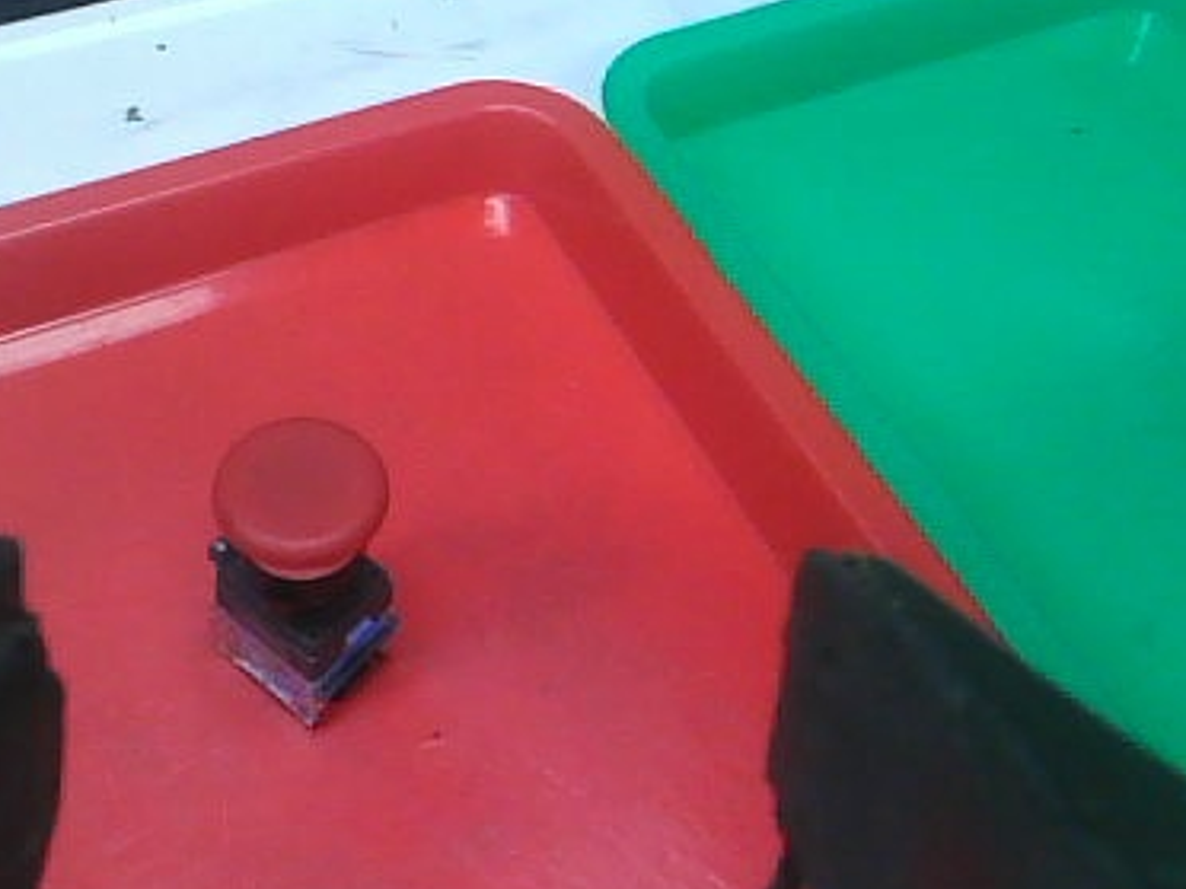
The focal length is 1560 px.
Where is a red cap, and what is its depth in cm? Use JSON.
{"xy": [301, 492], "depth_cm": 33.5}
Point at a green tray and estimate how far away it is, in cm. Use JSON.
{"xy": [1082, 208], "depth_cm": 51.6}
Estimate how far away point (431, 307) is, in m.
0.471
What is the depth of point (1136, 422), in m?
0.459
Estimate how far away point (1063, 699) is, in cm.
8.9
